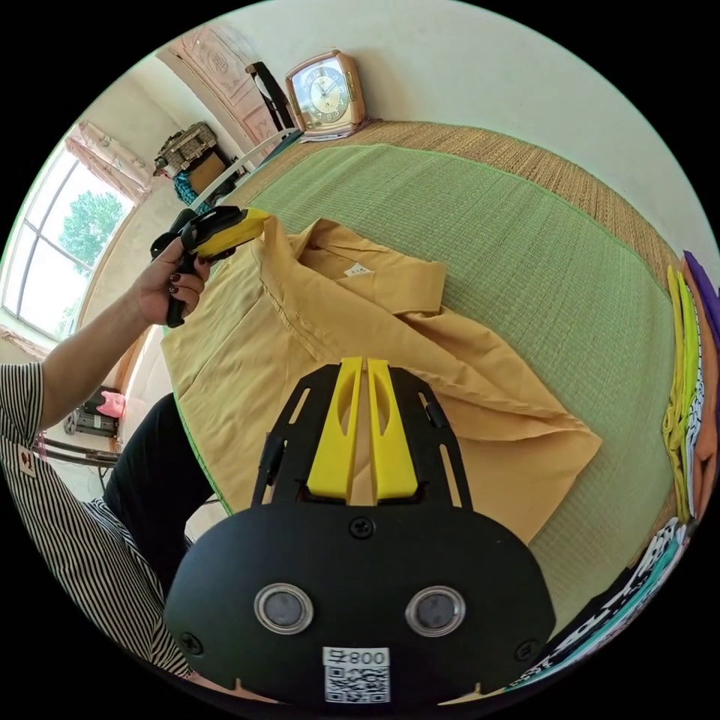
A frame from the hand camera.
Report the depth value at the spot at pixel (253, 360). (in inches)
9.8 inches.
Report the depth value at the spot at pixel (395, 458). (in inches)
2.7 inches.
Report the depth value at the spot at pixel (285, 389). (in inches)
8.9 inches.
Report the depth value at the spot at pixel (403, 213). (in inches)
10.2 inches.
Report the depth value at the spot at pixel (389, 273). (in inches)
7.5 inches.
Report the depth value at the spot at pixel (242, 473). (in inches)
8.1 inches.
